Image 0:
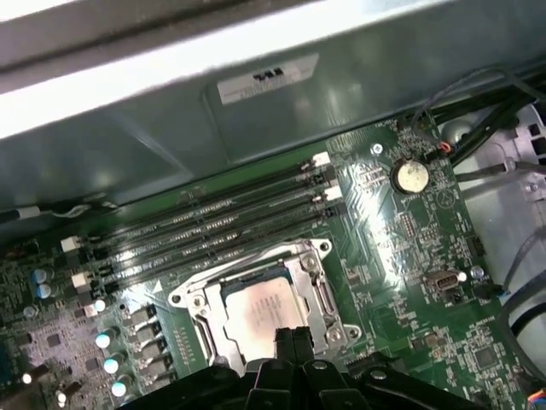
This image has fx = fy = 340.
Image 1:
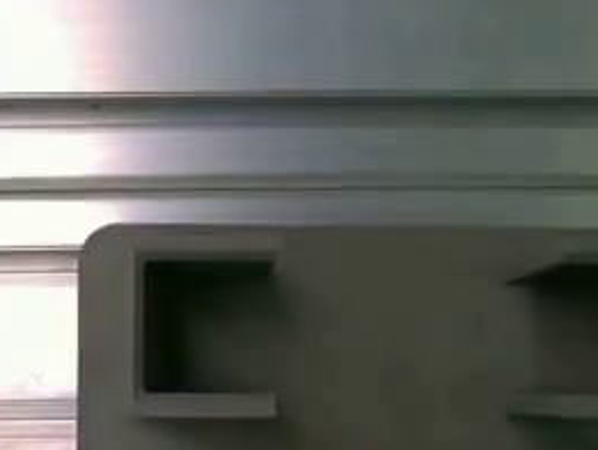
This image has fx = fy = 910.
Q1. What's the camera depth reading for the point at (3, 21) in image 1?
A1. 24.2cm.

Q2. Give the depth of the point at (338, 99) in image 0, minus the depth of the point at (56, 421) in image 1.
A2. -8.2cm.

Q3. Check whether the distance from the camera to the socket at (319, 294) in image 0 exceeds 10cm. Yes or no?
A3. Yes.

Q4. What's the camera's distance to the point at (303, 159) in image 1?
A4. 24.4cm.

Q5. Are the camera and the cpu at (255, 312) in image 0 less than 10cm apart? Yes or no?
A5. No.

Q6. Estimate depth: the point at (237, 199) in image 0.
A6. 20.6cm.

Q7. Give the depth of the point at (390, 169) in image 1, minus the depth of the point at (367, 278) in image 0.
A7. 3.5cm.

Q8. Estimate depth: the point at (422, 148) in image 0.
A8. 21.7cm.

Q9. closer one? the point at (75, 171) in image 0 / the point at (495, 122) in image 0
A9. The point at (75, 171) in image 0.

